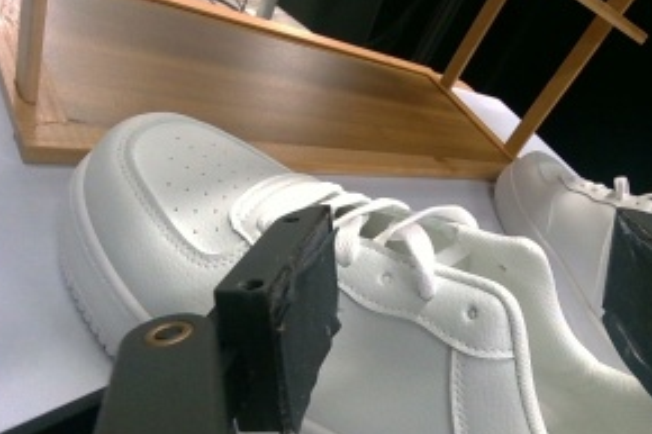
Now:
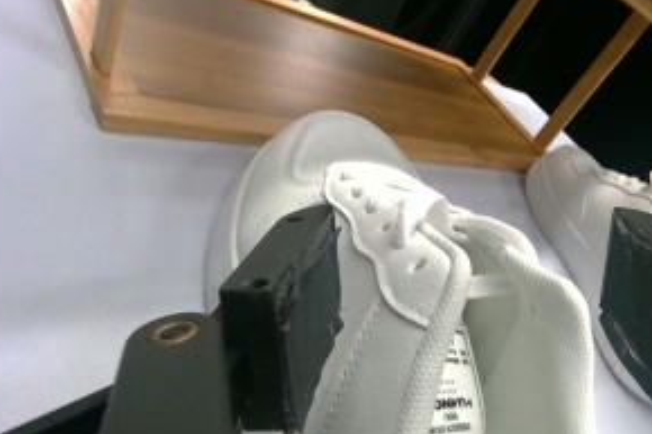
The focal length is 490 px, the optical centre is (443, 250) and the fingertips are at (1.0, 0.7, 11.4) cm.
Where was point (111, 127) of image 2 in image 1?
[35, 159]
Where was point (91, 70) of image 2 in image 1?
[14, 100]
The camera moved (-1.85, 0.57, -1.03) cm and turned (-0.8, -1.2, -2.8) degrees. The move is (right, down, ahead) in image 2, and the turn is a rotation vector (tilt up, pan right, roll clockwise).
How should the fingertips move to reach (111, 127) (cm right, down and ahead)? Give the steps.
Same point in image 1: (35, 159)
Lens distortion: small
Without the rotation = (35, 159) rotated by (0.8, 1.2, 2.8) degrees = (56, 134)
Disparity in x = 56 - 111 = -55 px
Pixels from centre = 56 - 443 = -387 px
Depth = (focal length * move right - pixels from centre * move ahead) / disparity = (490 * (-1.85) - (-387) * (-1.03)) / (-55) = (-906.5 - 398.61) / (-55) = -1305.11 / (-55) = 23.7 cm
Right of the camera ≈ -16.3 cm
Down from the camera ≈ -6.0 cm
From the fingertips = (right, down, depth) - fingertips = (-16.3, -6.0, 23.7) - (1.0, 0.7, 11.4) = (-17.3, -6.7, 12.3) cm
Would closing now pinch that exact spot? no
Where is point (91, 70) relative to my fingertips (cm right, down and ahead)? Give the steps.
Same point in image 1: (14, 100)
Lens distortion: small
Without the rotation = (14, 100) rotated by (0.8, 1.2, 2.8) degrees = (38, 75)
Disparity in x = 38 - 91 = -53 px
Pixels from centre = 38 - 443 = -405 px
Depth = (focal length * move right - pixels from centre * move ahead) / disparity = (490 * (-1.85) - (-405) * (-1.03)) / (-53) = (-906.5 - 417.15) / (-53) = -1323.65 / (-53) = 25.0 cm
Right of the camera ≈ -18.2 cm
Down from the camera ≈ -9.2 cm
From the fingertips = (right, down, depth) - fingertips = (-18.2, -9.2, 25.0) - (1.0, 0.7, 11.4) = (-19.2, -9.9, 13.6) cm
Would closing now pinch that exact spot? no
